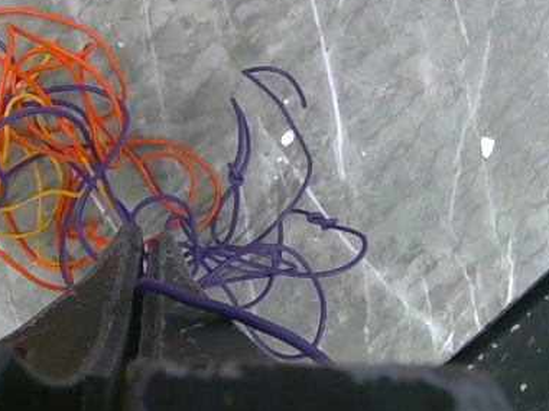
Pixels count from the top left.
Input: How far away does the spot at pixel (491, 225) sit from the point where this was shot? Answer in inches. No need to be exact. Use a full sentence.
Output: In camera coordinates, the spot at pixel (491, 225) has a depth of 13 inches.
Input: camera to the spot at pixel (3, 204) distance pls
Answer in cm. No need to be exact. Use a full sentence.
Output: The camera sees the spot at pixel (3, 204) at a depth of 22 centimetres.
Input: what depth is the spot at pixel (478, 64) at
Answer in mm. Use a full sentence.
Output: From where the picture was taken, the spot at pixel (478, 64) is about 317 millimetres away.
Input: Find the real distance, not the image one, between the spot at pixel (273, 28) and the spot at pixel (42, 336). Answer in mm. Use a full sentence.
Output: The straight-line distance between the spot at pixel (273, 28) and the spot at pixel (42, 336) is 214 millimetres.
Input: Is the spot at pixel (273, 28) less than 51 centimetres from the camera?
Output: Yep.
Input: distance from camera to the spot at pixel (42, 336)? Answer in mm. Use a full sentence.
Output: The distance between the lens and the spot at pixel (42, 336) is 80 millimetres.
